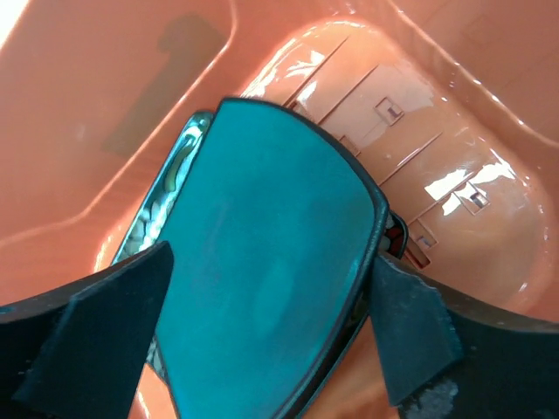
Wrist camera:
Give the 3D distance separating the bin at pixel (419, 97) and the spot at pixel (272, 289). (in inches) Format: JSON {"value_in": 6.1}
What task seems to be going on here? A gripper seems to be picking up or placing an item.
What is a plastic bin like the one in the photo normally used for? Holding or carrying things
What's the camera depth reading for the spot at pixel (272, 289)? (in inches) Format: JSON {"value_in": 7.0}
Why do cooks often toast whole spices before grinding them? Toasting brings out their aroma and deepens their flavor.
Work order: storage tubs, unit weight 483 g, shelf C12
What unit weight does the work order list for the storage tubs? 483 g
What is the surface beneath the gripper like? Shiny orange-pink plastic
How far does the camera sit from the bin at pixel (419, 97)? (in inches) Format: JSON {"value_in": 8.7}
